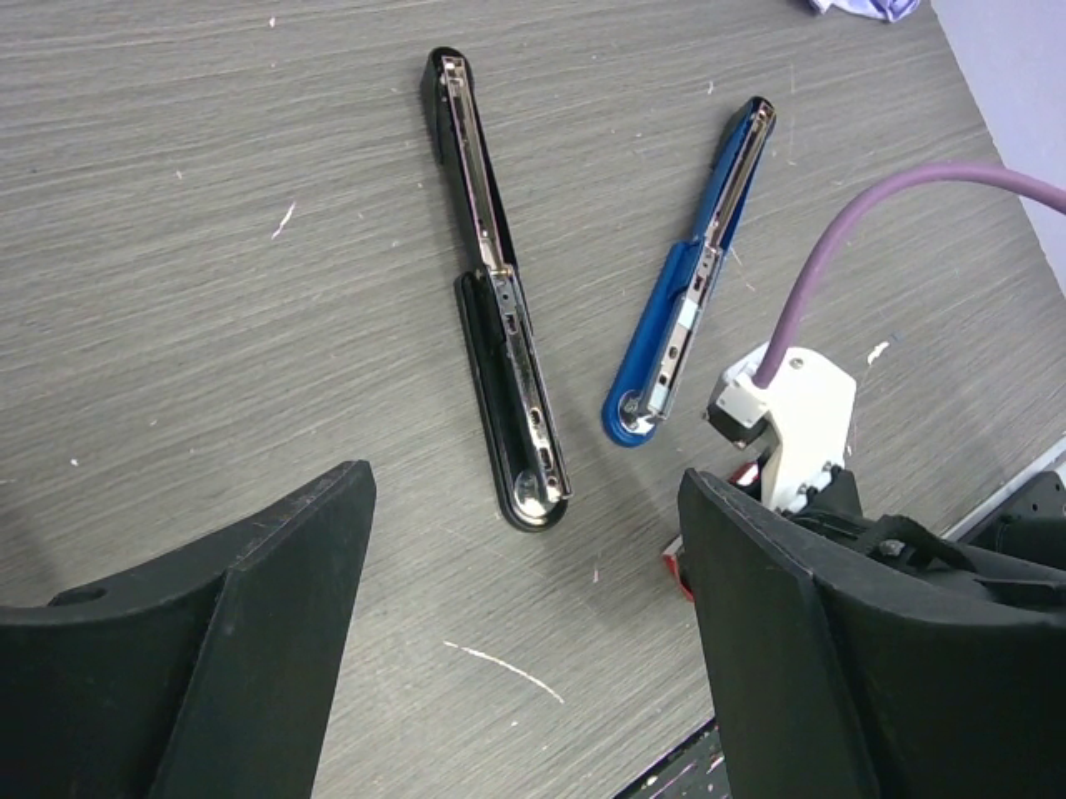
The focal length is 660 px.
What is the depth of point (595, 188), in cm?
44.6
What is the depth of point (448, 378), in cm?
38.0
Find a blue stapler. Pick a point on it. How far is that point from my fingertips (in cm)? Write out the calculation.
Where the fingertips would meet: at (523, 476), depth ≈ 14.9 cm
Blue stapler: at (642, 395), depth ≈ 40.3 cm
Ahead = object depth − fingertip depth = 40.3 − 14.9 = 25.4 cm
Right of the fingertips ≈ 6.9 cm
Down from the fingertips ≈ -2.1 cm
Distance = √(ahead² + right² + down²) = √(25.4² + 6.9² + (-2.1)²) = 26.4 cm
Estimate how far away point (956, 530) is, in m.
0.52
